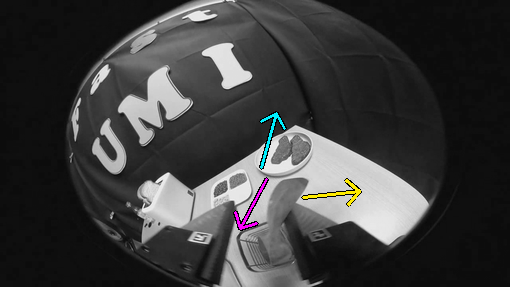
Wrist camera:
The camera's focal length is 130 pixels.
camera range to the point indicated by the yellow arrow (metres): 0.19
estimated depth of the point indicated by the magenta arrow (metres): 0.26
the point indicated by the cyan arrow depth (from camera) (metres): 0.68
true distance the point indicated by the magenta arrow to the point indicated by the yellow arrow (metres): 0.30
